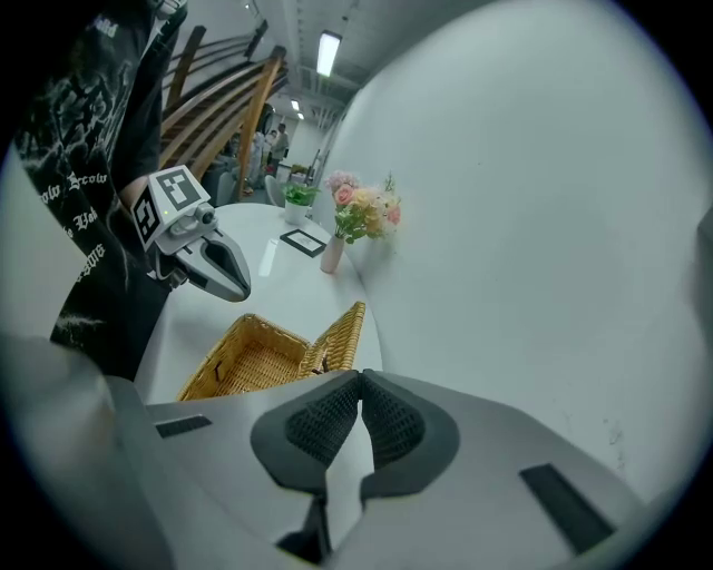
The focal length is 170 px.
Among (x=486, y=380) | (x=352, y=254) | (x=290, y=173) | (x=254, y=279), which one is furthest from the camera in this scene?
(x=290, y=173)

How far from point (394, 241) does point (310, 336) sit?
1.120ft

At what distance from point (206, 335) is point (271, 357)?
0.479 ft

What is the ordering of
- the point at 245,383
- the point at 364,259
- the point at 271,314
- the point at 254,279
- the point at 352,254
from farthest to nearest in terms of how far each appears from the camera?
the point at 352,254 → the point at 364,259 → the point at 254,279 → the point at 271,314 → the point at 245,383

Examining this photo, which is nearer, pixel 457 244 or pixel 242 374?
pixel 242 374

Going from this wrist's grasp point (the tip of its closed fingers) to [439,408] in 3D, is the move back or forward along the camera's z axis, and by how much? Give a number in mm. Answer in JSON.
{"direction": "back", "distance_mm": 46}

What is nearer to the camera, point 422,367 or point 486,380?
point 486,380

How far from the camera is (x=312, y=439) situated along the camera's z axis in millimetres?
63

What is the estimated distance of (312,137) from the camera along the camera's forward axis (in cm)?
408.0

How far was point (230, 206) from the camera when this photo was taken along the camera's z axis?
2.074 feet

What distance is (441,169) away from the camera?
12.92 inches

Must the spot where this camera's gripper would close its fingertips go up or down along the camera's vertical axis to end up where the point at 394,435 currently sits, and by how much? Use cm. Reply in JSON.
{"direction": "down", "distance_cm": 2.4}

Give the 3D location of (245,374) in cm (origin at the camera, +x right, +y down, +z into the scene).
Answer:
(-19.7, 15.2, 23.8)

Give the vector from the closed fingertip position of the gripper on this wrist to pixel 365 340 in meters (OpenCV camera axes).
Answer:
(0.022, 0.088, 0.326)

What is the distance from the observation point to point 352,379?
0.099 m

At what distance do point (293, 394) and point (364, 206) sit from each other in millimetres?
364

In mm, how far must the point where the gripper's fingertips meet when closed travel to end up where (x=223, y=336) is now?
210

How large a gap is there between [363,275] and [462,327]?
1.304ft

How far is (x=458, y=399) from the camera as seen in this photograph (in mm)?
65

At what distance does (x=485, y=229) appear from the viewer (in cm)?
23.8

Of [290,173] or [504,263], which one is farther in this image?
[290,173]

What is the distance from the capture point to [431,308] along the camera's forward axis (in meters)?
0.323

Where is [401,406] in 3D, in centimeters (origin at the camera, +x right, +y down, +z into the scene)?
(2.0, 5.7, 6.9)

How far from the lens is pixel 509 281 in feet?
0.646

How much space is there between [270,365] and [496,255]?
42.5 cm

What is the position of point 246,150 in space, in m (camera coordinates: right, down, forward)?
(-1.873, -2.249, 2.012)

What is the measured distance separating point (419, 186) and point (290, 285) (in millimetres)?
447
